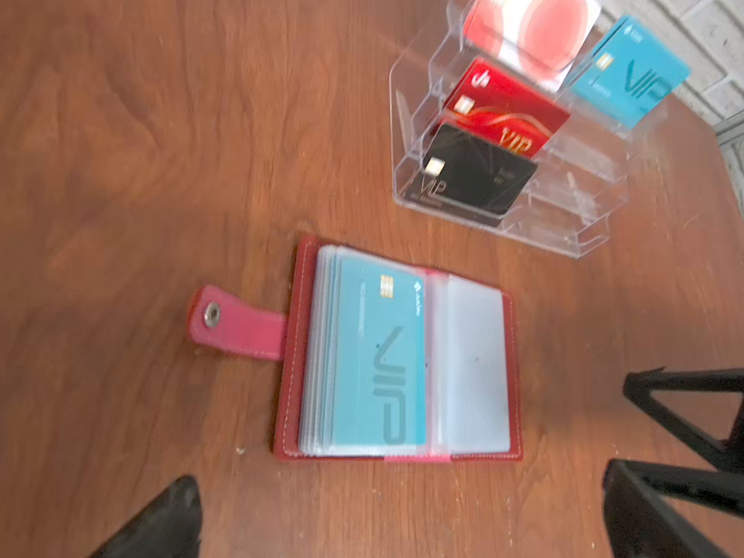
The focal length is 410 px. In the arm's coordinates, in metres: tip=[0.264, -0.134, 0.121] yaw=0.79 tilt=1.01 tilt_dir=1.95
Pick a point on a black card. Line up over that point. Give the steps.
Black card: at (478, 176)
Where the gripper would land: (263, 479)
Error right in the image ≈ 0.108 m
Error up in the image ≈ 0.166 m
Image right, in the arm's axes = (cos(yaw), sin(yaw)) = (cos(0.79), sin(0.79)) = (0.704, 0.710)
Image up, in the arm's axes = (-sin(yaw), cos(yaw)) = (-0.710, 0.704)
Move = error right × image right + error up × image up = 0.108 × (0.704, 0.710) + 0.166 × (-0.710, 0.704) = (-0.042, 0.194) m
Goal = tip + move = (0.264, -0.134) + (-0.042, 0.194) = (0.222, 0.060) m
Length of the move = √((-0.042)² + 0.194²) = 0.198 m
Lined up before moving (within 0.02 m)? 0.198 ≥ 0.02, so no
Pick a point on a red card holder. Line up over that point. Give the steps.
Red card holder: at (251, 338)
Where the gripper would land: (263, 479)
Error right in the image ≈ -0.015 m
Error up in the image ≈ 0.054 m
Image right, in the arm's axes = (cos(yaw), sin(yaw)) = (cos(0.79), sin(0.79)) = (0.704, 0.710)
Image up, in the arm's axes = (-sin(yaw), cos(yaw)) = (-0.710, 0.704)
Move = error right × image right + error up × image up = -0.015 × (0.704, 0.710) + 0.054 × (-0.710, 0.704) = (-0.049, 0.027) m
Goal = tip + move = (0.264, -0.134) + (-0.049, 0.027) = (0.215, -0.107) m
Length of the move = √((-0.049)² + 0.027²) = 0.056 m
Lined up before moving (within 0.02 m)? 0.056 ≥ 0.02, so no
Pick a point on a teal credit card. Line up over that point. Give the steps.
Teal credit card: at (381, 414)
Where the gripper would land: (263, 479)
Error right in the image ≈ 0.047 m
Error up in the image ≈ 0.025 m
Image right, in the arm's axes = (cos(yaw), sin(yaw)) = (cos(0.79), sin(0.79)) = (0.704, 0.710)
Image up, in the arm's axes = (-sin(yaw), cos(yaw)) = (-0.710, 0.704)
Move = error right × image right + error up × image up = 0.047 × (0.704, 0.710) + 0.025 × (-0.710, 0.704) = (0.015, 0.051) m
Goal = tip + move = (0.264, -0.134) + (0.015, 0.051) = (0.279, -0.083) m
Length of the move = √(0.015² + 0.051²) = 0.053 m
Lined up before moving (within 0.02 m)? 0.053 ≥ 0.02, so no
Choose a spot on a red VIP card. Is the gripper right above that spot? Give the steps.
Red VIP card: at (502, 110)
Where the gripper would land: (263, 479)
Error right in the image ≈ 0.106 m
Error up in the image ≈ 0.195 m
Image right, in the arm's axes = (cos(yaw), sin(yaw)) = (cos(0.79), sin(0.79)) = (0.704, 0.710)
Image up, in the arm's axes = (-sin(yaw), cos(yaw)) = (-0.710, 0.704)
Move = error right × image right + error up × image up = 0.106 × (0.704, 0.710) + 0.195 × (-0.710, 0.704) = (-0.064, 0.213) m
Goal = tip + move = (0.264, -0.134) + (-0.064, 0.213) = (0.200, 0.079) m
Length of the move = √((-0.064)² + 0.213²) = 0.222 m
Lined up (within 0.02 m)? 0.222 ≥ 0.02, so no
